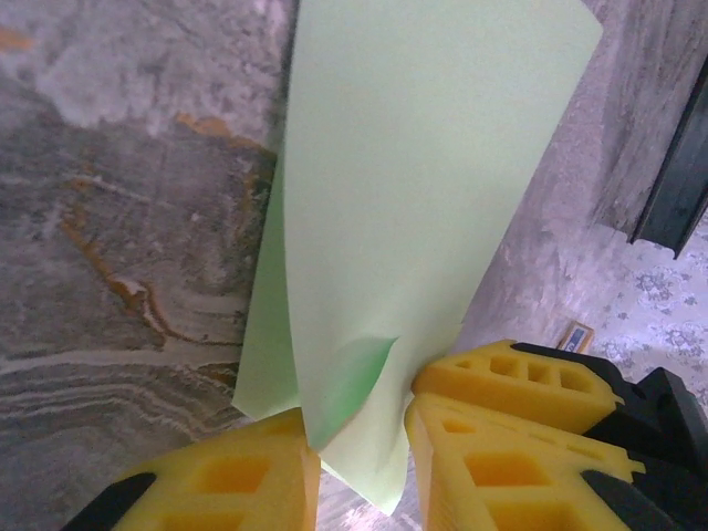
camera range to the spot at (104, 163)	5 centimetres
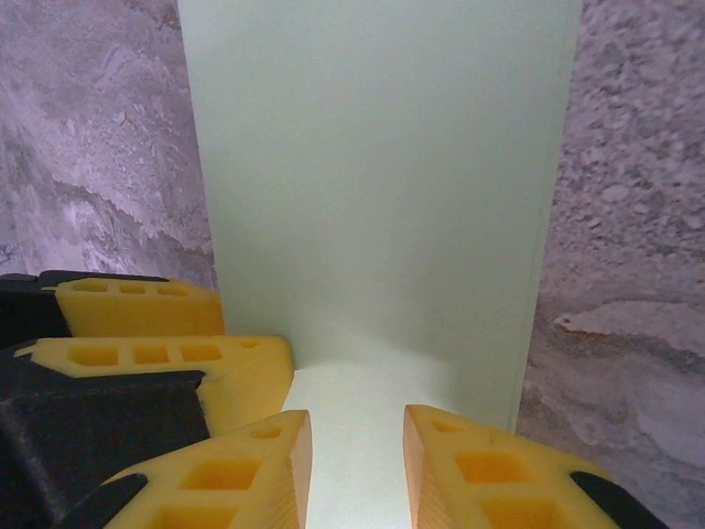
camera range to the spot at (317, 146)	10 centimetres
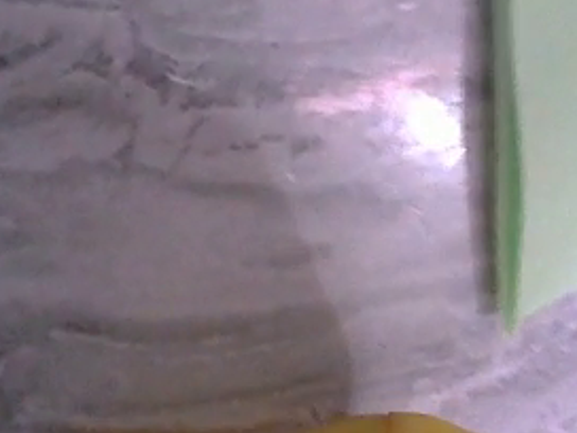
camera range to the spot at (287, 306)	9 centimetres
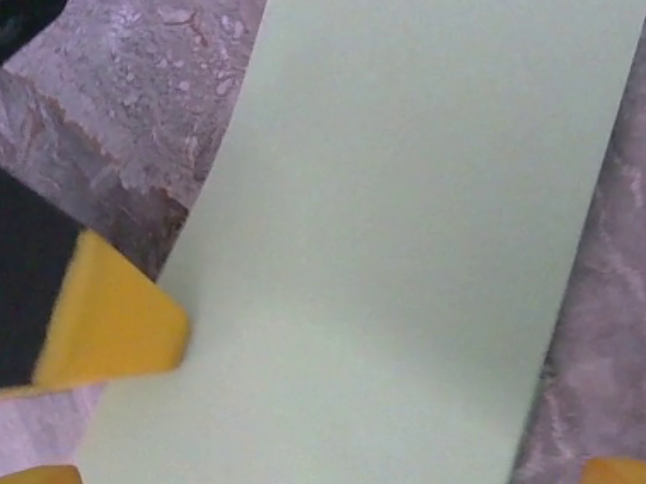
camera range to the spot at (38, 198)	15 centimetres
